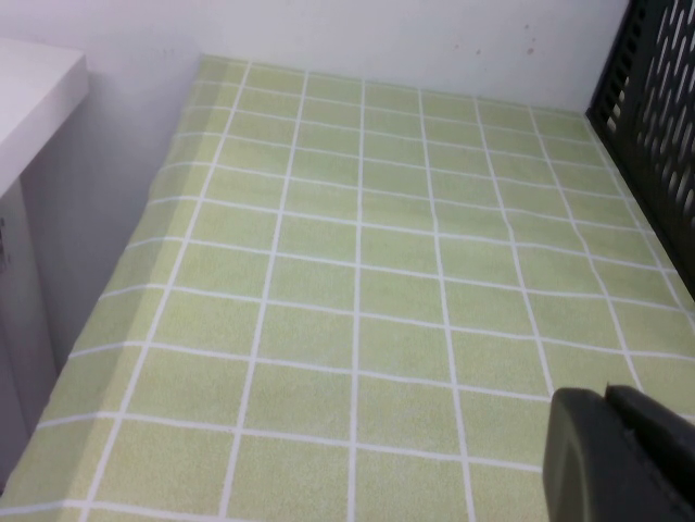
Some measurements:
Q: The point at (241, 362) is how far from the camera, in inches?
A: It's roughly 12.5 in from the lens.
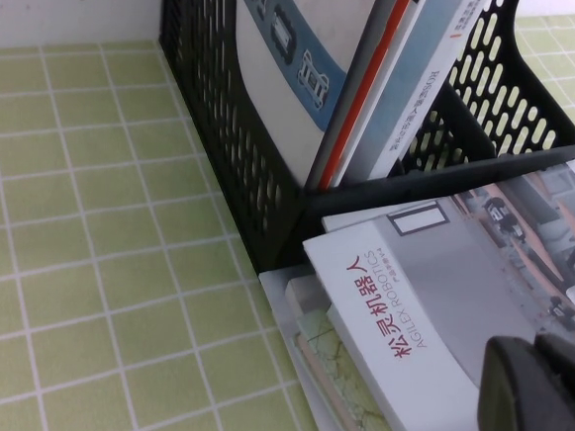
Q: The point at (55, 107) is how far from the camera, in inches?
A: It's roughly 20.3 in from the lens.
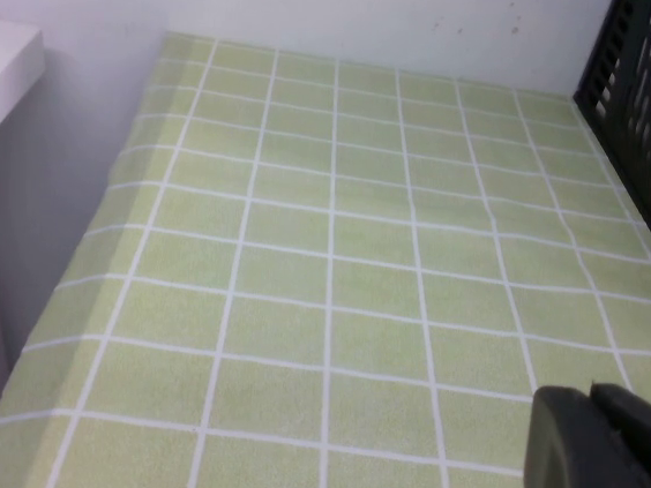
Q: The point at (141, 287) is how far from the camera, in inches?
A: It's roughly 13.6 in from the lens.
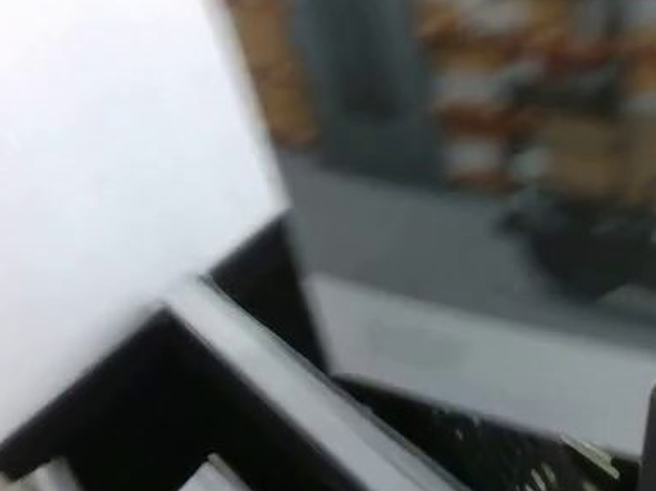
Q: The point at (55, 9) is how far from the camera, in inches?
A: It's roughly 13.7 in from the lens.
